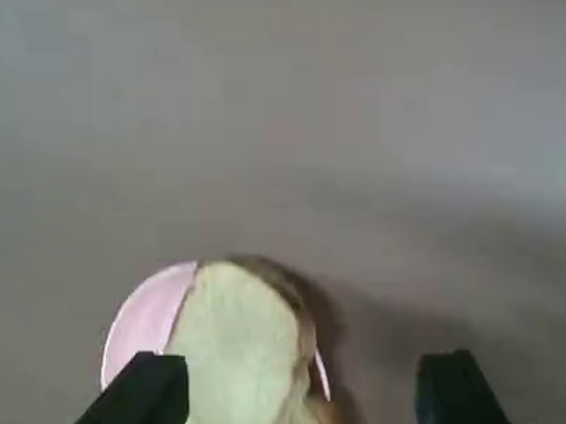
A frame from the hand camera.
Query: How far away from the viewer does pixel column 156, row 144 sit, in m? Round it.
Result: about 0.46 meters
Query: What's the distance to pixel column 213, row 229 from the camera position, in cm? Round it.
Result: about 43 centimeters
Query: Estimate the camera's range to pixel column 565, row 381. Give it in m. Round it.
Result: about 0.32 meters
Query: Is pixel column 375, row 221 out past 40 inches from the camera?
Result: no
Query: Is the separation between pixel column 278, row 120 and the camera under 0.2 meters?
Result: no
